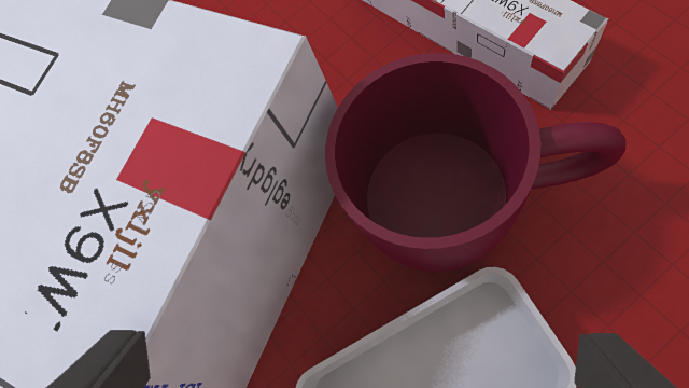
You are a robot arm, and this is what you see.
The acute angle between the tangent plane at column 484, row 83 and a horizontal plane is 90°.
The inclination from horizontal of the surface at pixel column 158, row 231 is 0°.
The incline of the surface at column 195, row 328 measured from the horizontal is 90°.
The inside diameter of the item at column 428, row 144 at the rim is 6cm.
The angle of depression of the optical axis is 67°.
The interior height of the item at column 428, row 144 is 5cm.
